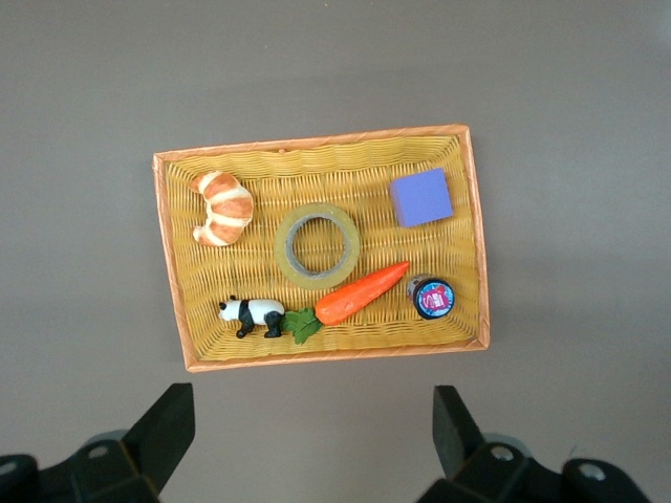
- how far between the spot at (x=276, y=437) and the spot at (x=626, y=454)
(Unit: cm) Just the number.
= 51.0
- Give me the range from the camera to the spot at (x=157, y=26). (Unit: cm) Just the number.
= 55.2
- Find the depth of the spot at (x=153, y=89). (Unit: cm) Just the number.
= 55.9
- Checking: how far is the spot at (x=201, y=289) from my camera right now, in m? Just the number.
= 0.559
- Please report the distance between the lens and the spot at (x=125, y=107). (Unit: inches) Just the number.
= 22.1
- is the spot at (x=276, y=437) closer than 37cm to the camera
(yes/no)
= no
